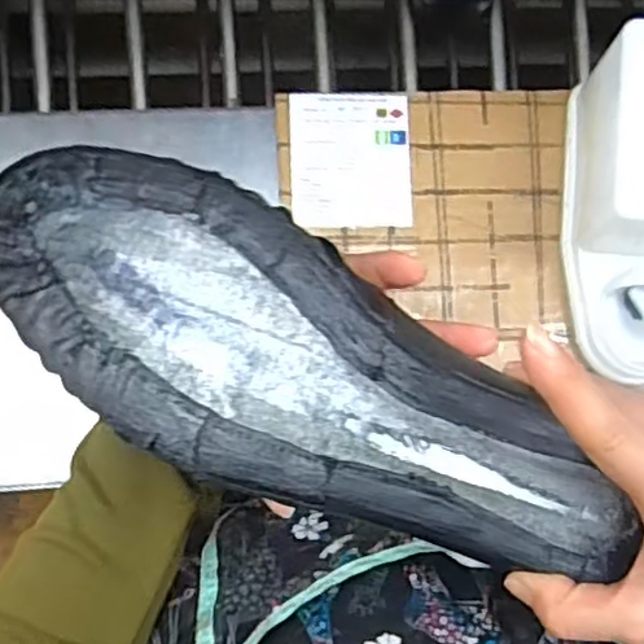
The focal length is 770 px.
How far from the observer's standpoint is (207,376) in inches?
10.90

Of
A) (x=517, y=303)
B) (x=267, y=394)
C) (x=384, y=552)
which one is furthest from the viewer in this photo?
(x=517, y=303)

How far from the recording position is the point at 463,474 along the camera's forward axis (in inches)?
10.83

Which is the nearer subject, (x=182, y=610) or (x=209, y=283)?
(x=209, y=283)

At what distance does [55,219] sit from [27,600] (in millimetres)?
161

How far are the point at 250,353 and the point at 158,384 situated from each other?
33 millimetres

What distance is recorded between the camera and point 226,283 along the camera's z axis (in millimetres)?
283

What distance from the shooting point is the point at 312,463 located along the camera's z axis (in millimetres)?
271

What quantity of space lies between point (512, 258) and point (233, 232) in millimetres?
280

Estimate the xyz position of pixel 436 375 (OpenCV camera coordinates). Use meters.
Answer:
(0.042, 0.020, 0.281)

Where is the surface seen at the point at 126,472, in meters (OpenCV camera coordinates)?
(-0.088, 0.070, 0.363)

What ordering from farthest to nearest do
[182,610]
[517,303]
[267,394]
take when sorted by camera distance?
1. [517,303]
2. [182,610]
3. [267,394]

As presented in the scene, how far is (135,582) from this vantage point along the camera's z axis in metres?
0.35

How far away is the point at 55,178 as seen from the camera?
0.963 ft

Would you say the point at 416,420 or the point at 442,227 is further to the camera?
the point at 442,227

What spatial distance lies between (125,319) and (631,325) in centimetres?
33.0

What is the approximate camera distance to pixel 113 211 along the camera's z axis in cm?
29.0

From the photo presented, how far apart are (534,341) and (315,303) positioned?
8.7 cm

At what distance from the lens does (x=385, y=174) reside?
1.725ft

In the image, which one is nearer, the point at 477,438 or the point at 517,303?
the point at 477,438

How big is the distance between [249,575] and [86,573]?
0.255 feet

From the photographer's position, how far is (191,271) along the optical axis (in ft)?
0.93

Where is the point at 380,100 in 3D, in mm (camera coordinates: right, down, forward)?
(41, -142, 535)
